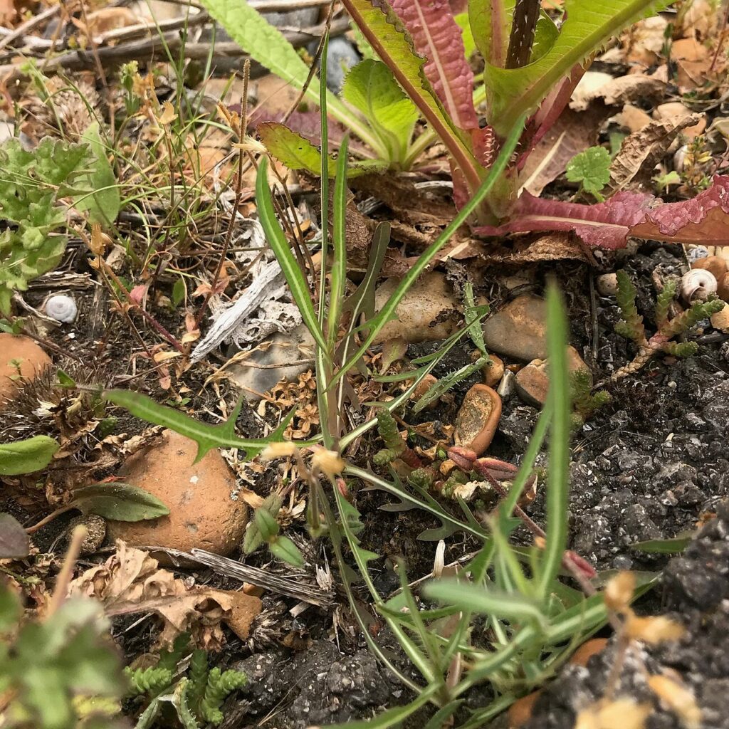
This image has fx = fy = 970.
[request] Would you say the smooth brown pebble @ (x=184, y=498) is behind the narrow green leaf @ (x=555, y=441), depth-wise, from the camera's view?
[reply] Yes
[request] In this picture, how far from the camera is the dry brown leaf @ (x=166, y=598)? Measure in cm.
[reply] 28.1
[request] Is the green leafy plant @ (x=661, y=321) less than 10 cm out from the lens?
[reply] No
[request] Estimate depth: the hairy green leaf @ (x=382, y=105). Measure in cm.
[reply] 34.6
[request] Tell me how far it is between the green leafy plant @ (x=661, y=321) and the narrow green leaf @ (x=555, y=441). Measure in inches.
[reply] 4.7
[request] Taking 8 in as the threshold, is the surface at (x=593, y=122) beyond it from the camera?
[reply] Yes
